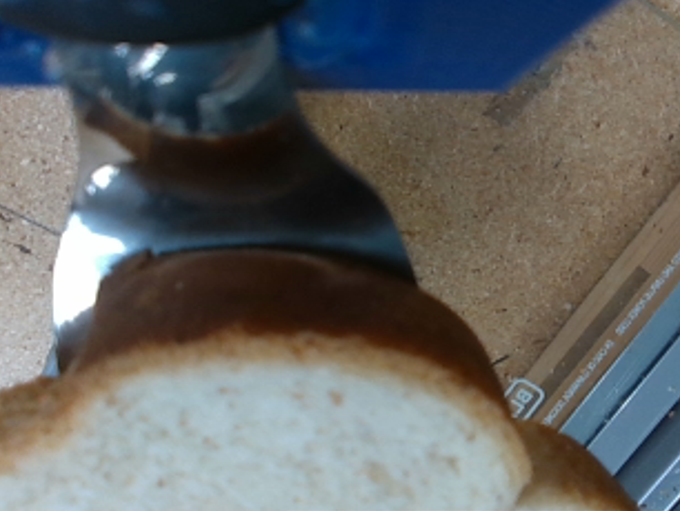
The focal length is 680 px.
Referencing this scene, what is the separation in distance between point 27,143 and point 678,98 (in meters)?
0.241

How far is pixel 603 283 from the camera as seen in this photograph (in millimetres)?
275

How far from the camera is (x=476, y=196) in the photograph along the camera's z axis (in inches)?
10.41

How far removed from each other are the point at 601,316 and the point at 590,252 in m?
0.027

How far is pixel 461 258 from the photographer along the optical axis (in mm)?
273

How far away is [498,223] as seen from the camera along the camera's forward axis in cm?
26.9

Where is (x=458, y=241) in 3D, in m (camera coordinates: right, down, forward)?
(0.048, -0.006, 0.270)

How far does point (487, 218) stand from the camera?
0.878ft

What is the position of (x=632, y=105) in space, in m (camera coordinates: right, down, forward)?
(0.110, -0.056, 0.255)

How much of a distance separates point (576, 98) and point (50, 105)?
191mm

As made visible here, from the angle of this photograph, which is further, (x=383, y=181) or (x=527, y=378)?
(x=527, y=378)

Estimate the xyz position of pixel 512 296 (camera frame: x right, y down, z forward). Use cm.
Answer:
(7.1, 1.7, 28.0)

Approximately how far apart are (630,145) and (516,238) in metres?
0.055

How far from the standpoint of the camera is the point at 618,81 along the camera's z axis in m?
0.251

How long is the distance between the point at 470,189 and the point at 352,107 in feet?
0.184

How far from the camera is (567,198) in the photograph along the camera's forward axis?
0.266 m

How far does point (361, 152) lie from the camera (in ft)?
0.841

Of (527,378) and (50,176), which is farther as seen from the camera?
(527,378)

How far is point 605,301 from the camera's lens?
0.880 feet

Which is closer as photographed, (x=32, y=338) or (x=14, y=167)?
(x=14, y=167)
